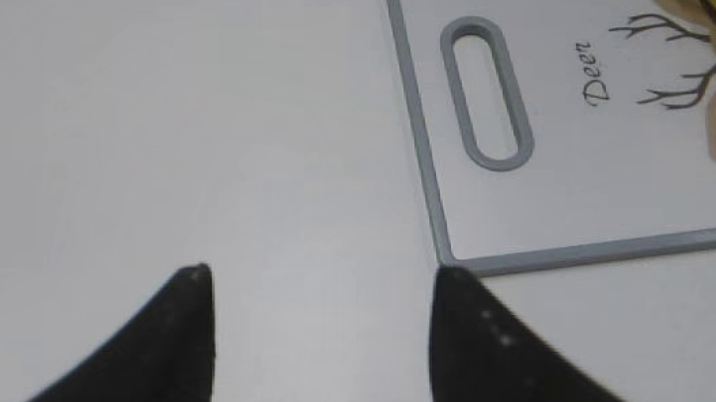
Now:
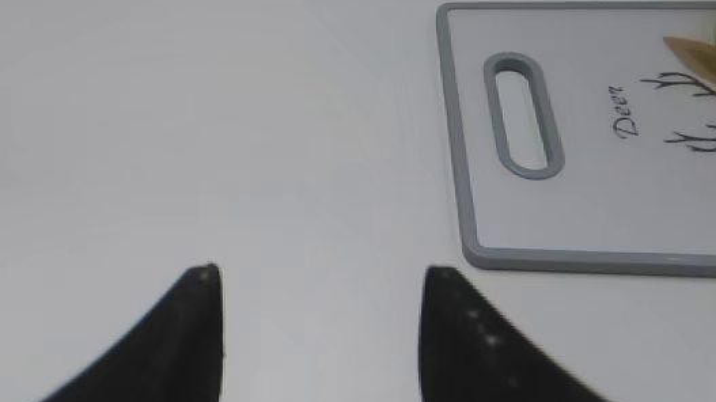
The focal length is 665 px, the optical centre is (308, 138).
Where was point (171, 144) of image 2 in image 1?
[120, 183]
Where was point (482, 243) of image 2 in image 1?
[456, 256]
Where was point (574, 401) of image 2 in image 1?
on the gripper
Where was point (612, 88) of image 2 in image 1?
[578, 45]
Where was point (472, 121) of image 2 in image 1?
[433, 109]
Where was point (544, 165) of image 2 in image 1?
[513, 151]
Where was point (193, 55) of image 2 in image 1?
[126, 67]
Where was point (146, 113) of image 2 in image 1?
[87, 149]
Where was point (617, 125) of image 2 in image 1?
[587, 90]
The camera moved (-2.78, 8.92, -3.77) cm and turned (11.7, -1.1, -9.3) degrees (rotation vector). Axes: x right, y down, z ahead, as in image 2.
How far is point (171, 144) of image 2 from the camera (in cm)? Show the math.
In image 1: (120, 183)
Lens distortion: small
Without the rotation = (120, 183) rotated by (-11.7, 1.1, 9.3) degrees = (112, 291)
Disparity in y = 291 − 144 = 147 px
Pixels from centre = 291 − 138 = 153 px
Depth = (focal length × move down − pixels from centre × move ahead) / disparity = (665 × 8.92 − 153 × (-3.77)) / 147 = (5931.8 − (-576.81)) / 147 = 6508.61 / 147 = 44.3 cm
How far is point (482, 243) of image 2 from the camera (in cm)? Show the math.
In image 1: (456, 256)
Lens distortion: small
Without the rotation = (456, 256) rotated by (-11.7, 1.1, 9.3) degrees = (445, 430)
Disparity in y = 430 − 243 = 187 px
Pixels from centre = 430 − 138 = 292 px
Depth = (focal length × move down − pixels from centre × move ahead) / disparity = (665 × 8.92 − 292 × (-3.77)) / 187 = (5931.8 − (-1100.84)) / 187 = 7032.64 / 187 = 37.6 cm
